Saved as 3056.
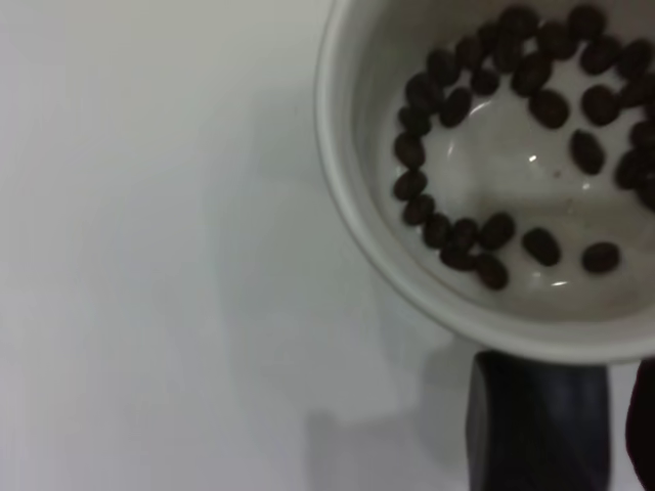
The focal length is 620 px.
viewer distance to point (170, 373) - 22cm
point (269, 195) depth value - 21cm
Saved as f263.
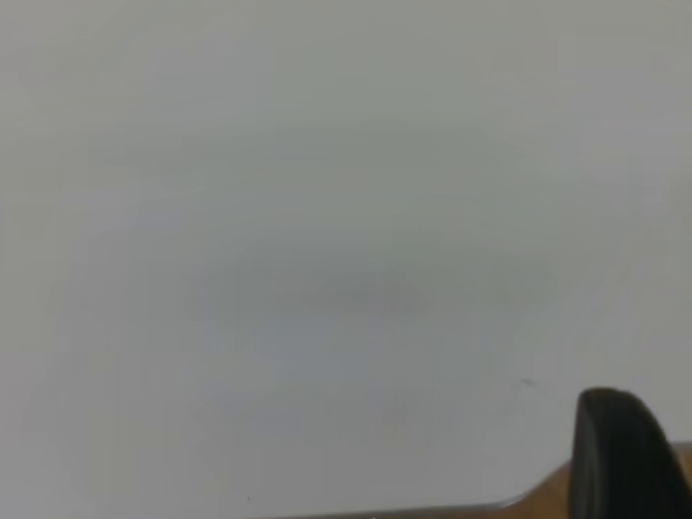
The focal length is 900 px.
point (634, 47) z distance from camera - 55cm
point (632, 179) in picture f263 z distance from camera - 51cm
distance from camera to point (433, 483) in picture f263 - 43cm
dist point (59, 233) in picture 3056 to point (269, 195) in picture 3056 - 8cm
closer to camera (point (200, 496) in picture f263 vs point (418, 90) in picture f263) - point (200, 496) in picture f263
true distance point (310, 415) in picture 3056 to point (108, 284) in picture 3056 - 9cm
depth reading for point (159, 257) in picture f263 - 49cm
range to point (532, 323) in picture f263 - 47cm
